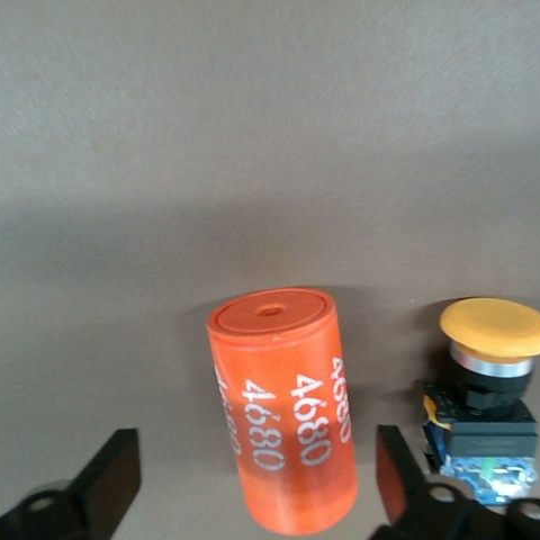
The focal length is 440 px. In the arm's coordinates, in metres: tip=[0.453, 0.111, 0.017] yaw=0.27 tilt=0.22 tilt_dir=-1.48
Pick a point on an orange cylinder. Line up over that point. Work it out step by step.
Orange cylinder: pixel (284, 415)
Going straight down, the gripper lands at: (259, 439)
Gap right in the image ≈ 0.010 m
Gap up in the image ≈ 0.021 m
Image right, in the arm's axes = (cos(yaw), sin(yaw)) = (cos(0.27), sin(0.27)) = (0.964, 0.267)
Image up, in the arm's axes = (-sin(yaw), cos(yaw)) = (-0.267, 0.964)
Move = gap right · image right + gap up · image up = 0.010 · (0.964, 0.267) + 0.021 · (-0.267, 0.964) = (0.004, 0.023) m
Target = tip + move = (0.453, 0.111) + (0.004, 0.023) = (0.457, 0.134) m
Length of the move = √(0.004² + 0.023²) = 0.023 m
Lined up to begin with (within 0.02 m)? 0.023 ≥ 0.02, so no
